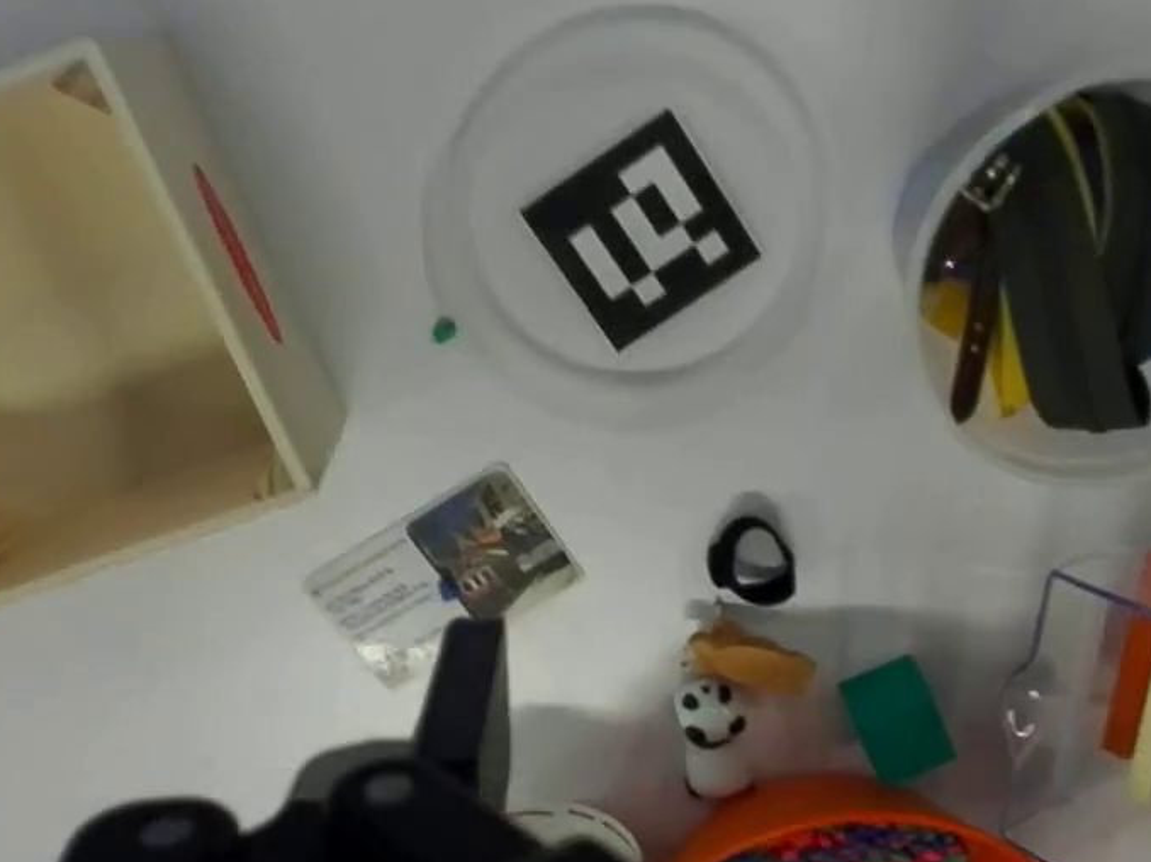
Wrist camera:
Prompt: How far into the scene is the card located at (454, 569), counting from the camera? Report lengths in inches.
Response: The card located at (454, 569) sits about 17.2 in away.

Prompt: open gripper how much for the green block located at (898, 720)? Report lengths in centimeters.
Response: Roughly 3.1 cm.

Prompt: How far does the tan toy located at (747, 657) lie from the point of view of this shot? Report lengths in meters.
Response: 0.440 m or so.

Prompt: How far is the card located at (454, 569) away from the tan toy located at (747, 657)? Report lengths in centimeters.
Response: Best guess: 10.8 cm.

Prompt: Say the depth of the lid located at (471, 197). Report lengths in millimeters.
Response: 383 mm.

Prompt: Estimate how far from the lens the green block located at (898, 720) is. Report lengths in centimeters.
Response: I'd estimate 43.7 cm.

